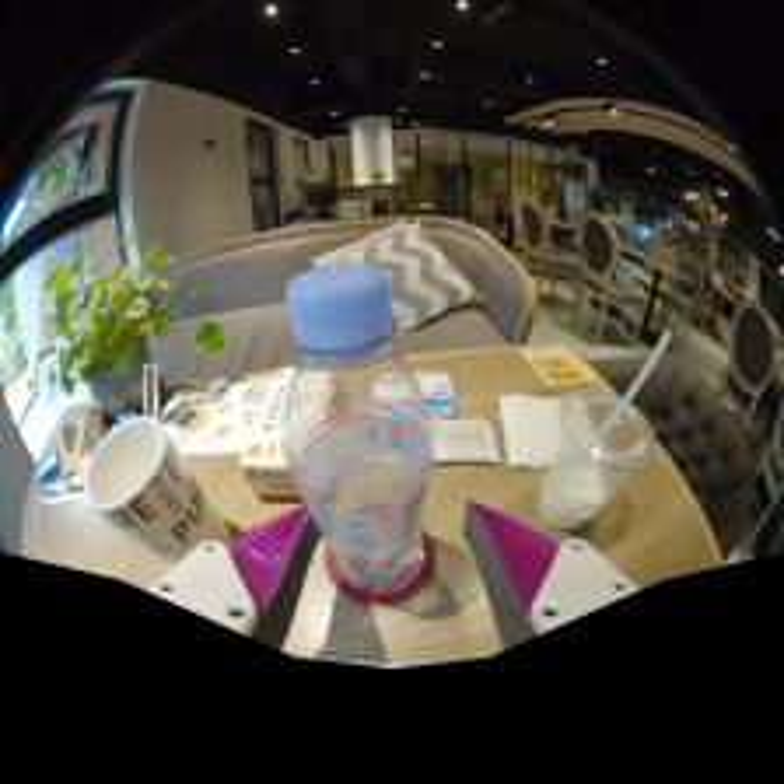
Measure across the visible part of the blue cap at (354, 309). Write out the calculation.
True size ≈ 3.0 cm
Edges: (288, 309), (390, 309)
Size in the image = 390 - 288 = 102 px
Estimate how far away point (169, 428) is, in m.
0.350
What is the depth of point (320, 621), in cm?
17.6
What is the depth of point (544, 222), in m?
2.091
